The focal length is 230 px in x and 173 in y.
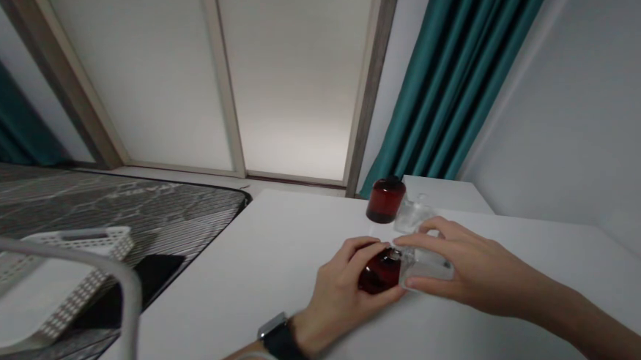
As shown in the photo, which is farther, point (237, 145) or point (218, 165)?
point (218, 165)

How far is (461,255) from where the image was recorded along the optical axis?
0.218 m

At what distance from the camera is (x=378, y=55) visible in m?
0.945

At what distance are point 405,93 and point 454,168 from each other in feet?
2.110

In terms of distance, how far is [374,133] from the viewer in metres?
1.236

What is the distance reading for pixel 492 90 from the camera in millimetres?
815

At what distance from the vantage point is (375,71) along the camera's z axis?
1.000 meters

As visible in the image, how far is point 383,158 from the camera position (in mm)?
1292

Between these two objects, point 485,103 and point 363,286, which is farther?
point 485,103

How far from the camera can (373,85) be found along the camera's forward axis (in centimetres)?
106.8

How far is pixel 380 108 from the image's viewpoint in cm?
111.5

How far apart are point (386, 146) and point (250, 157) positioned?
3.559ft

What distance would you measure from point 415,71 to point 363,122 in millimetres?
461

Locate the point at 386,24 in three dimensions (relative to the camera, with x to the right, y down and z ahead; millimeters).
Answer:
(272, -893, 842)

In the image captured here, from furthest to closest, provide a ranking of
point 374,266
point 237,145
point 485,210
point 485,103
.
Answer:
point 237,145 > point 485,210 > point 485,103 > point 374,266

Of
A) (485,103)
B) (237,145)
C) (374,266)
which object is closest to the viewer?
(374,266)

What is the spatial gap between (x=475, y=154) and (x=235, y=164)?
173.7cm

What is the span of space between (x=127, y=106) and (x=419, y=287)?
211.1 cm

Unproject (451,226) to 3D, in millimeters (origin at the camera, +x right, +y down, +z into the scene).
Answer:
(153, 75, 257)

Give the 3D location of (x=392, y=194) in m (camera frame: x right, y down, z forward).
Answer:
(0.155, 0.041, 0.481)

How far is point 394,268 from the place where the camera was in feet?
0.987

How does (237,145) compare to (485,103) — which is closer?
(485,103)

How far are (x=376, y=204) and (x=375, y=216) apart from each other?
53 mm
